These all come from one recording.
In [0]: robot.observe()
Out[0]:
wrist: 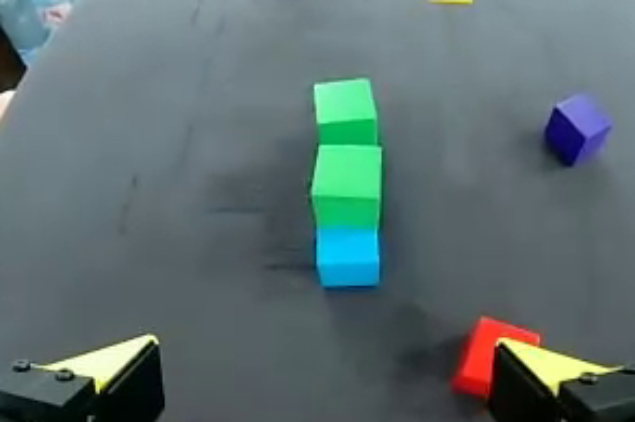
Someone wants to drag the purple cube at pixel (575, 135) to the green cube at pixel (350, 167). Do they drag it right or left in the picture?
left
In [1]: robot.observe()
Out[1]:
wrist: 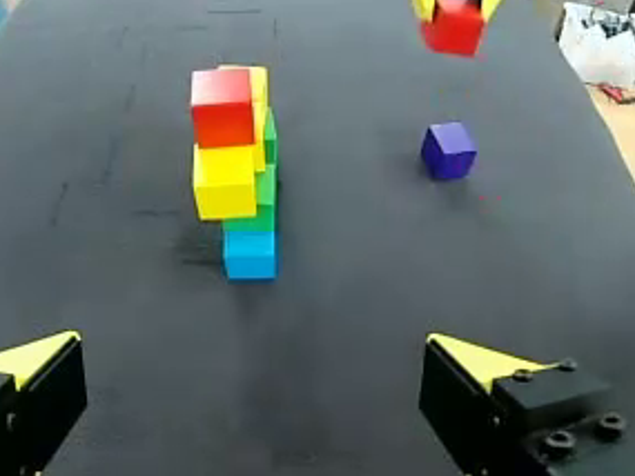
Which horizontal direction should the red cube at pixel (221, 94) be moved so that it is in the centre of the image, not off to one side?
right
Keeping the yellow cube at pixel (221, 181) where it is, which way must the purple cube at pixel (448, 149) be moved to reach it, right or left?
left
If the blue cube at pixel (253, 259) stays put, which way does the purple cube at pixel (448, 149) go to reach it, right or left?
left
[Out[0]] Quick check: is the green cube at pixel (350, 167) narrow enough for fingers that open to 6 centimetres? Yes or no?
yes
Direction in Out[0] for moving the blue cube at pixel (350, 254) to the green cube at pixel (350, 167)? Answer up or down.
up
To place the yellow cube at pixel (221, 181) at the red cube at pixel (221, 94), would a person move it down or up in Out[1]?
up
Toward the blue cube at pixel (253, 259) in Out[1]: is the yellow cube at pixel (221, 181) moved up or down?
down
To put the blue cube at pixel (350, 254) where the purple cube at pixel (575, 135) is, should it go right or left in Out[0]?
right
